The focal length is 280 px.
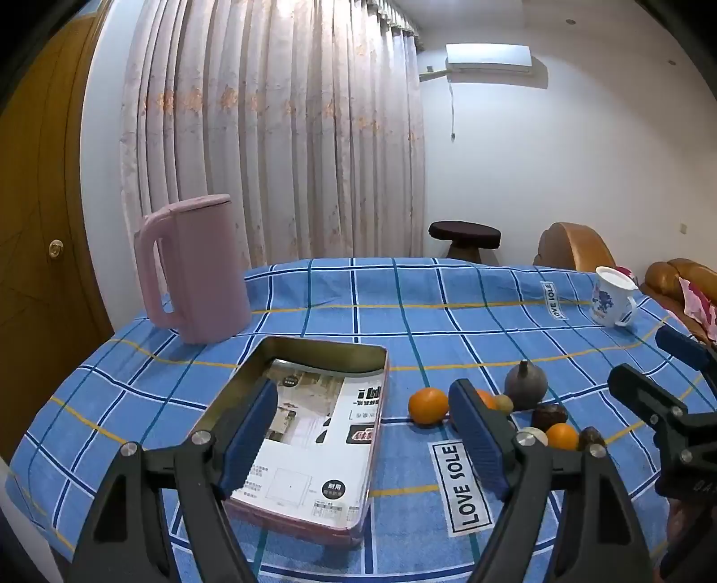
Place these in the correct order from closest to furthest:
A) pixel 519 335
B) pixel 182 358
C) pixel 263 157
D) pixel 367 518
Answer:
1. pixel 367 518
2. pixel 182 358
3. pixel 519 335
4. pixel 263 157

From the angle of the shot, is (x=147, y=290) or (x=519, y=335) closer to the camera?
(x=147, y=290)

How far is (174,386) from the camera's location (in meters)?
0.28

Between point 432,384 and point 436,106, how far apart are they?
2.76 meters

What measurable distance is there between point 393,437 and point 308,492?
95 mm

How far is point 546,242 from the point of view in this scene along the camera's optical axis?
164.8 centimetres

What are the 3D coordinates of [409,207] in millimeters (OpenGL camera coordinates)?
(435, 903, -2321)

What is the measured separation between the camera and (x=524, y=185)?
79.64 inches

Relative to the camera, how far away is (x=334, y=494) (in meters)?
0.18

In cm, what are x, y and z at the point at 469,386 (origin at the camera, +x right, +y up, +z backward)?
(4.4, -3.1, -10.3)

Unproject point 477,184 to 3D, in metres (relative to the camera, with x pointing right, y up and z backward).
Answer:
(1.106, 1.183, -2.264)

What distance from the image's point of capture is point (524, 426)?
230 mm

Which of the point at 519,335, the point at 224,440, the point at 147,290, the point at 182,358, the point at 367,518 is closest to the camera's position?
the point at 224,440

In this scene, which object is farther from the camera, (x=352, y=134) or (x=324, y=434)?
(x=352, y=134)

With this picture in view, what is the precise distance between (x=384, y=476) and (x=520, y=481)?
0.574 feet

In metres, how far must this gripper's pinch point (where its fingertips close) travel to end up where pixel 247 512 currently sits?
0.13

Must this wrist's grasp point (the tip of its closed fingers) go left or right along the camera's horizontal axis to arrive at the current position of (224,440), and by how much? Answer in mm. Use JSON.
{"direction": "left", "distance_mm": 42}

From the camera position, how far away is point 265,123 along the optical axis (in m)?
1.00

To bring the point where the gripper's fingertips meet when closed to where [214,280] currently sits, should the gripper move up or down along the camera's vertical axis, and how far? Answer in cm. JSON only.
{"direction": "up", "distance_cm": 7.6}

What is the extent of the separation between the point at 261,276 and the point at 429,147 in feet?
8.14

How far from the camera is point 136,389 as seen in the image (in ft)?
0.85

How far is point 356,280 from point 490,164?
7.902ft

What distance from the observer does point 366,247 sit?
1.90 metres

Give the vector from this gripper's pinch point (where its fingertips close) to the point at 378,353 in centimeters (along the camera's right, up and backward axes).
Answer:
(1.9, -1.4, -16.7)

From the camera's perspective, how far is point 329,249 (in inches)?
59.77

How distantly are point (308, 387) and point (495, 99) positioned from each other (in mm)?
2806

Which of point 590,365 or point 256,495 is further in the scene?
point 590,365
